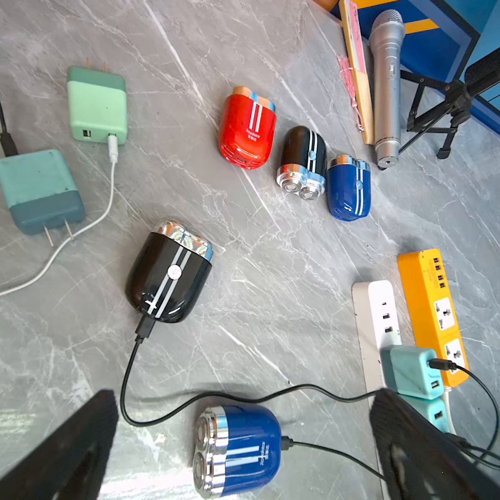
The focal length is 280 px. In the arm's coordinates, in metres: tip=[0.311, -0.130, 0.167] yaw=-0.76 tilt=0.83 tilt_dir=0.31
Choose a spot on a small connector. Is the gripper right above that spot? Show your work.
Small connector: pixel (146, 327)
Going straight down, the gripper lands at: (158, 355)
Gap right in the image ≈ -0.014 m
Gap up in the image ≈ 0.021 m
Image right, in the arm's axes = (cos(yaw), sin(yaw)) = (cos(-0.76), sin(-0.76)) = (0.725, -0.689)
Image up, in the arm's axes = (-sin(yaw), cos(yaw)) = (0.689, 0.725)
Move = gap right × image right + gap up × image up = -0.014 × (0.725, -0.689) + 0.021 × (0.689, 0.725) = (0.004, 0.025) m
New position = tip + move = (0.311, -0.130) + (0.004, 0.025) = (0.315, -0.105) m
Length of the move = √(0.004² + 0.025²) = 0.025 m
Lined up (within 0.02 m)? 0.025 ≥ 0.02, so no
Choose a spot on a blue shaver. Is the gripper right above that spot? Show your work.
Blue shaver: pixel (236, 450)
Going straight down, the gripper lands at: (158, 355)
Gap right in the image ≈ 0.054 m
Gap up in the image ≈ -0.063 m
Image right, in the arm's axes = (cos(yaw), sin(yaw)) = (cos(-0.76), sin(-0.76)) = (0.725, -0.689)
Image up, in the arm's axes = (-sin(yaw), cos(yaw)) = (0.689, 0.725)
Move = gap right × image right + gap up × image up = 0.054 × (0.725, -0.689) + (-0.063) × (0.689, 0.725) = (-0.004, -0.083) m
New position = tip + move = (0.311, -0.130) + (-0.004, -0.083) = (0.307, -0.213) m
Length of the move = √((-0.004)² + (-0.083)²) = 0.083 m
Lined up (within 0.02 m)? 0.083 ≥ 0.02, so no
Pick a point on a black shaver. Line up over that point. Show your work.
Black shaver: pixel (168, 273)
Going straight down, the gripper lands at: (158, 355)
Gap right in the image ≈ -0.003 m
Gap up in the image ≈ 0.057 m
Image right, in the arm's axes = (cos(yaw), sin(yaw)) = (cos(-0.76), sin(-0.76)) = (0.725, -0.689)
Image up, in the arm's axes = (-sin(yaw), cos(yaw)) = (0.689, 0.725)
Move = gap right × image right + gap up × image up = -0.003 × (0.725, -0.689) + 0.057 × (0.689, 0.725) = (0.037, 0.043) m
New position = tip + move = (0.311, -0.130) + (0.037, 0.043) = (0.348, -0.087) m
Length of the move = √(0.037² + 0.043²) = 0.057 m
Lined up already (within 0.02 m)? 0.057 ≥ 0.02, so no
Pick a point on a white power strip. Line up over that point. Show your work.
White power strip: pixel (375, 320)
Going straight down, the gripper lands at: (158, 355)
Gap right in the image ≈ 0.226 m
Gap up in the image ≈ 0.023 m
Image right, in the arm's axes = (cos(yaw), sin(yaw)) = (cos(-0.76), sin(-0.76)) = (0.725, -0.689)
Image up, in the arm's axes = (-sin(yaw), cos(yaw)) = (0.689, 0.725)
Move = gap right × image right + gap up × image up = 0.226 × (0.725, -0.689) + 0.023 × (0.689, 0.725) = (0.180, -0.139) m
New position = tip + move = (0.311, -0.130) + (0.180, -0.139) = (0.491, -0.269) m
Length of the move = √(0.180² + (-0.139)²) = 0.227 m
Lined up already (within 0.02 m)? 0.227 ≥ 0.02, so no
